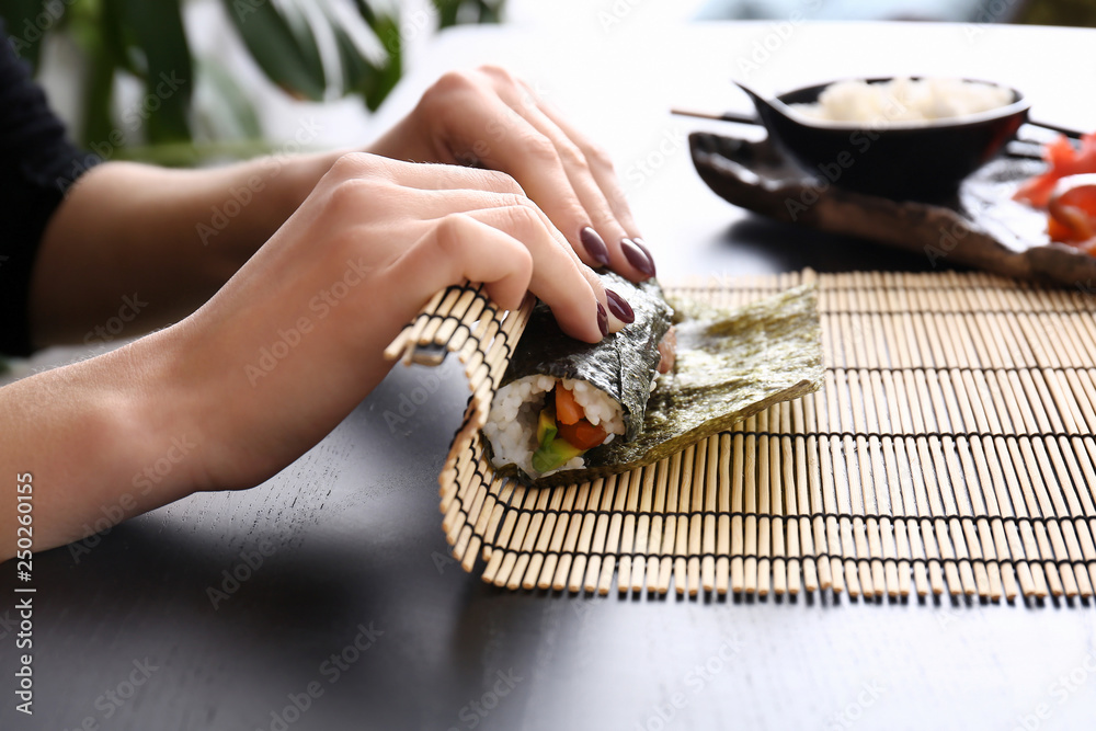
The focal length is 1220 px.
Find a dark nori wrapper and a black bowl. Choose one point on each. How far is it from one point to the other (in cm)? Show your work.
Dark nori wrapper: at (708, 379), depth ≈ 47.2 cm
Black bowl: at (889, 146), depth ≈ 56.6 cm
Difference in the image plane ≈ 14.4 cm
Depth difference = 56.6 - 47.2 = 9.4 cm
Straight-line distance = √(difference in the image plane² + depth difference²) = √(14.4² + 9.4²) = 17.2 cm
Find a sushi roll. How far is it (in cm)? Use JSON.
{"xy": [578, 387], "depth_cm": 42.1}
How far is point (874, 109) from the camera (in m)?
0.598
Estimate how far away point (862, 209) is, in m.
0.588
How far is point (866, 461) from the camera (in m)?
0.425
